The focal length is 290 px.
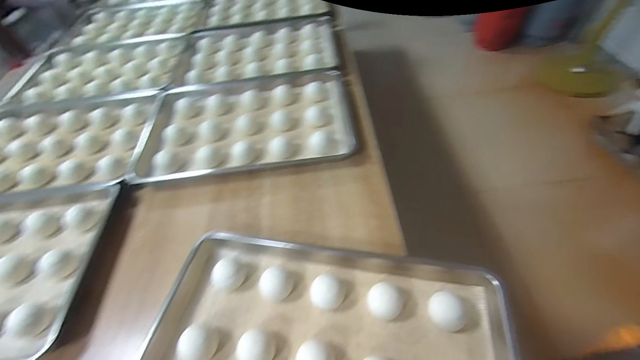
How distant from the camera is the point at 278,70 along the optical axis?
1.046 meters

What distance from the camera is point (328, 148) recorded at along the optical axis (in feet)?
2.528

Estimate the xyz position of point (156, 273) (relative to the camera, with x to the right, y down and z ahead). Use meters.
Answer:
(-0.348, 0.200, 0.626)

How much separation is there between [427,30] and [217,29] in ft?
5.459

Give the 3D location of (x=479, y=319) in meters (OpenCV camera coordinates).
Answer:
(0.275, 0.240, 0.505)

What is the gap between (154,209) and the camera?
721 millimetres

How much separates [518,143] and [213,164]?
1.842 metres

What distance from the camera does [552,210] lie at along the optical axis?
1.604 meters

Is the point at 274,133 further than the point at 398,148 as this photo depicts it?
No

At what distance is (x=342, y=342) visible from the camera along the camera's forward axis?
1.672 ft

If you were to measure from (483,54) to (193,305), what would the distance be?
8.480 feet

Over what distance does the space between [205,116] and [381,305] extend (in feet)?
2.433

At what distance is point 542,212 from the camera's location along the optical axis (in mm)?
1620

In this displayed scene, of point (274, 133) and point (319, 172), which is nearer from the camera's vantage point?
point (319, 172)

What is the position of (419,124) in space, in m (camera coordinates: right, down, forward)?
(0.768, -0.430, 2.258)

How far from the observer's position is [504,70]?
2.156 metres

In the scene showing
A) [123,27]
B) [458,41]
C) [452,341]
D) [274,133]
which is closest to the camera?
[452,341]

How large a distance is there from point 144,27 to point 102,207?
3.076 feet

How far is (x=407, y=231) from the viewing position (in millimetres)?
2083

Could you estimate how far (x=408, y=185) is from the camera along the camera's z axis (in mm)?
2191

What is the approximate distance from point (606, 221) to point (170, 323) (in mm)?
2193

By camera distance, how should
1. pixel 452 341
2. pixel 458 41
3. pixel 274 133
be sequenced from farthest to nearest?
pixel 458 41, pixel 274 133, pixel 452 341
